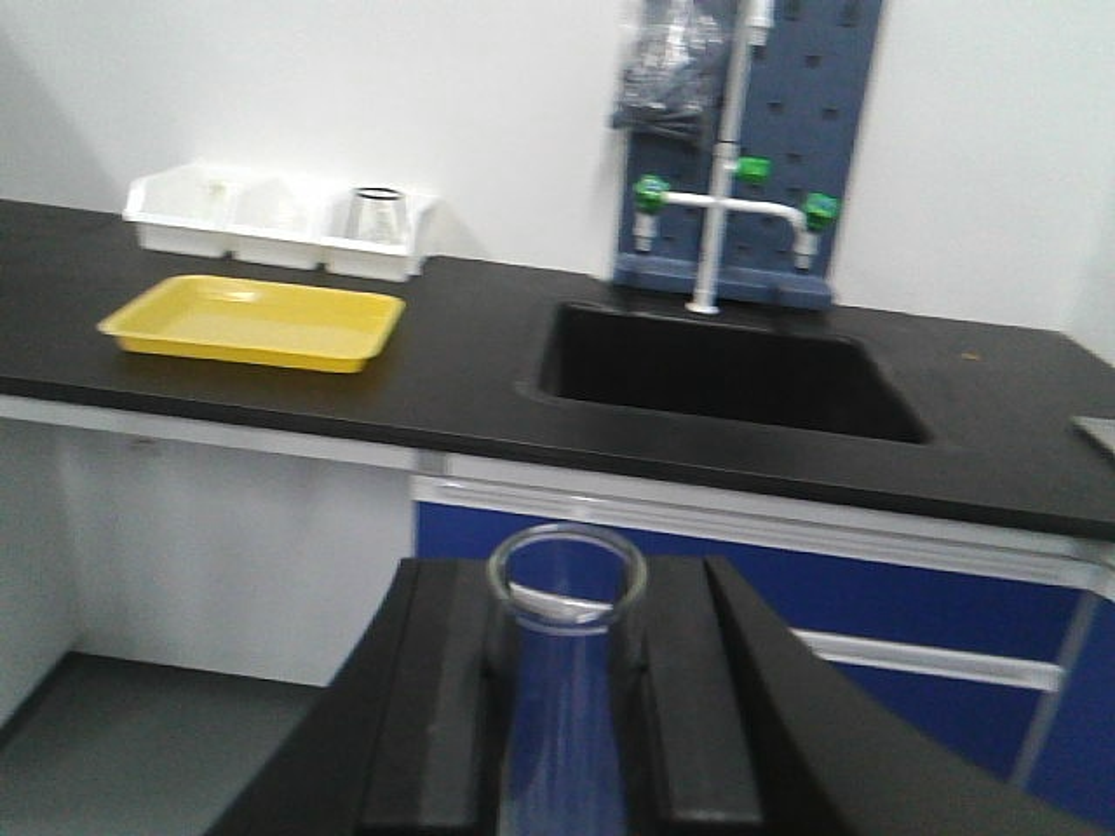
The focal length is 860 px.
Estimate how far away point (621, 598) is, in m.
0.109
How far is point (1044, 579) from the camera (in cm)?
100.0
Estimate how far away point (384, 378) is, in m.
1.078
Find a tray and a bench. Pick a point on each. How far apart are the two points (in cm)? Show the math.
Tray: pixel (246, 321), depth ≈ 120.2 cm
Bench: pixel (434, 375), depth ≈ 110.2 cm
Offset in the image plane ≈ 28.6 cm
Depth offset = 120.2 - 110.2 = 10.0 cm
Straight-line distance = √(offset in the image plane² + depth offset²) = √(28.6² + 10.0²) = 30.3 cm
